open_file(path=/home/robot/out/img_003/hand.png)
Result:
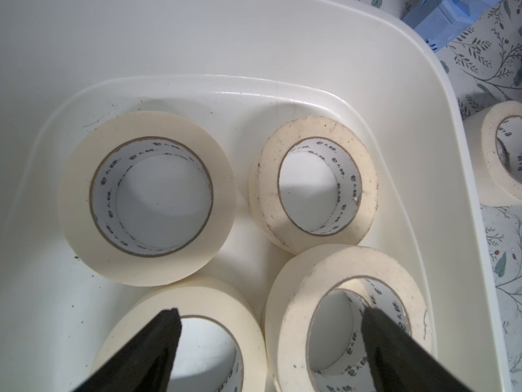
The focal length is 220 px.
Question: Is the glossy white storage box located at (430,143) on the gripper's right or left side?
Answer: Right.

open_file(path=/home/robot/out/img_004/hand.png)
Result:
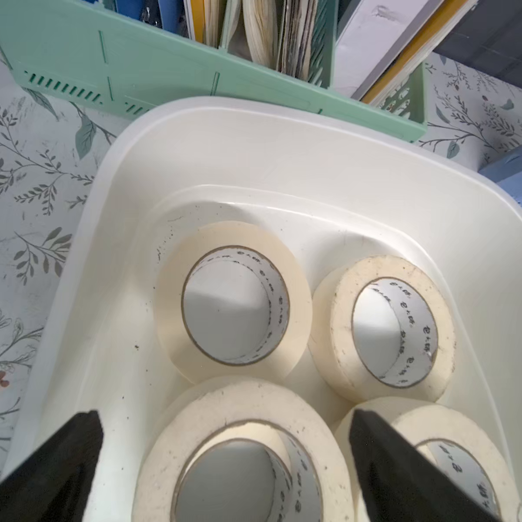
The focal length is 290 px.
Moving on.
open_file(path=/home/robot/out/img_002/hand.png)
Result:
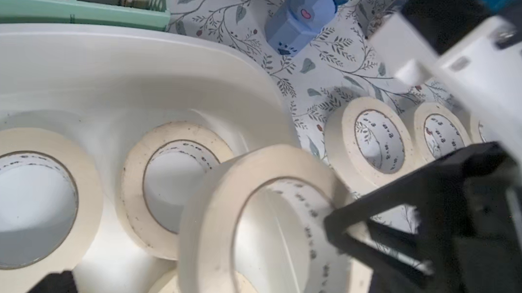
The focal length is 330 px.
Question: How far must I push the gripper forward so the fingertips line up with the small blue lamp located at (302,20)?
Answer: 13.4 inches.

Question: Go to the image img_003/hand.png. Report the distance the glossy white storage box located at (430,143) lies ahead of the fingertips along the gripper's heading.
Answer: 4.6 inches.

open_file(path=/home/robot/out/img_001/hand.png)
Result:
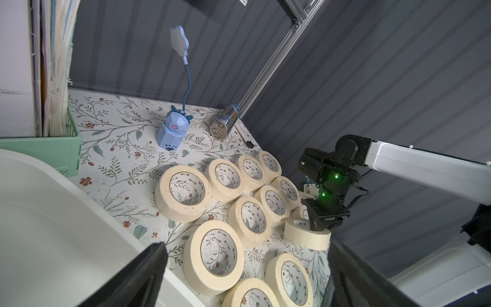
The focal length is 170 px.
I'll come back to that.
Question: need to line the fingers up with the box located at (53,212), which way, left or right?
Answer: Left.

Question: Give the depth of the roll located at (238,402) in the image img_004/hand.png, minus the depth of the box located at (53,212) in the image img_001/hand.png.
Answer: -2.6 inches.

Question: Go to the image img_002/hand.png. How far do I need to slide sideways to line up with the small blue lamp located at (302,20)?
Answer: 4.1 inches right.

